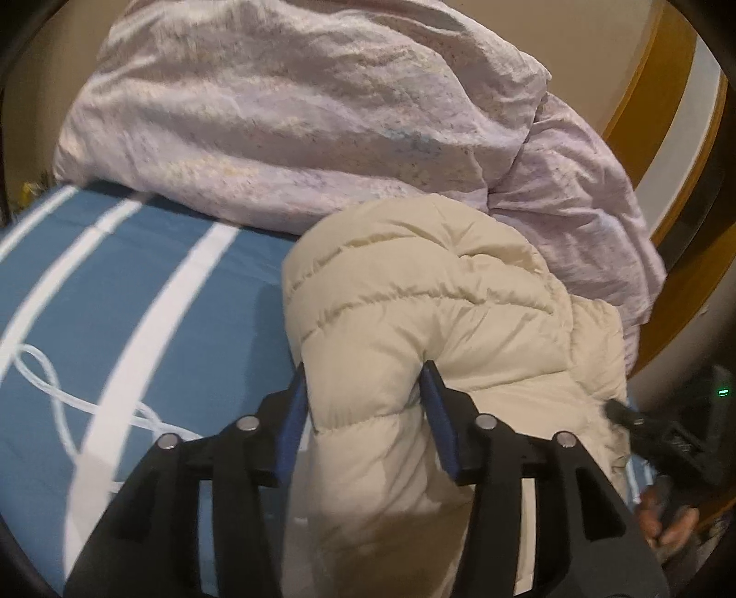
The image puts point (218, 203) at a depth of 0.245 m.
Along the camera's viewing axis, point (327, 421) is 0.105 m out.
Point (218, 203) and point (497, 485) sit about 0.299 m from each other.
